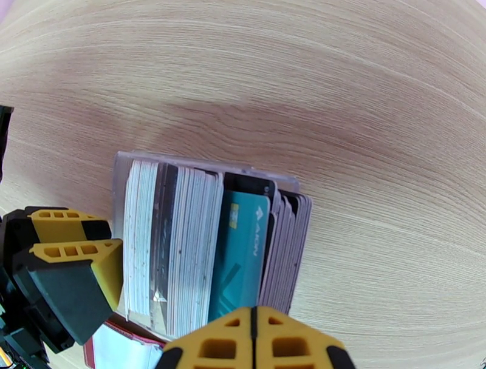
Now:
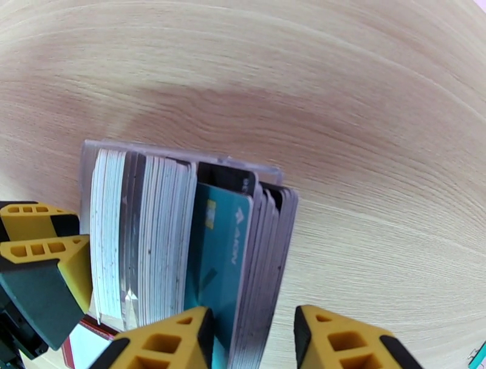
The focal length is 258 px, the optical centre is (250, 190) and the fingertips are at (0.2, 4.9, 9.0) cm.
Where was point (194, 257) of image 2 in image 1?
[219, 254]
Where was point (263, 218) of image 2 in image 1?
[281, 220]
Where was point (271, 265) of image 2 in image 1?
[288, 261]
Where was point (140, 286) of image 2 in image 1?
[170, 283]
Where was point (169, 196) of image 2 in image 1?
[198, 202]
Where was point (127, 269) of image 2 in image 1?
[156, 270]
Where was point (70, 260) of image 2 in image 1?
[103, 261]
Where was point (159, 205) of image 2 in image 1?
[190, 210]
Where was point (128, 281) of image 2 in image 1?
[156, 281]
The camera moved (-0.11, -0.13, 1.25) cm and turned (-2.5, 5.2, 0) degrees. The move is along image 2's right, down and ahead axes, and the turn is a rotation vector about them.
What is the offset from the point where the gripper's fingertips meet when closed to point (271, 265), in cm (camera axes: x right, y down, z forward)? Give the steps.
In image 1: (288, 261)
Lens distortion: small, but the point shifts too little to triangulate reliably
Estimated depth ≈ 8.2 cm
Right of the camera = (x - centre x) · depth / focal length = (271 - 250) · 8.2 / 258 = 0.7 cm
Down from the camera = (y - centre y) · depth / focal length = (265 - 190) · 8.2 / 258 = 2.4 cm
Offset = (right, down, depth) - fingertips = (0.7, 2.4, 8.2) - (0.2, 4.9, 9.0) = (0.5, -2.5, -0.8) cm
Would the fingertips close on that exact spot? no
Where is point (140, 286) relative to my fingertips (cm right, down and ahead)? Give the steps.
In image 1: (170, 283)
Lens distortion: too large to triangulate
Estimated depth ≈ 9.1 cm
Right of the camera ≈ -4.5 cm
Down from the camera ≈ 3.9 cm
Offset = (right, down, depth) - fingertips = (-4.5, 3.9, 9.1) - (0.2, 4.9, 9.0) = (-4.7, -1.0, 0.1) cm
Would the fingertips close on that exact spot? maybe
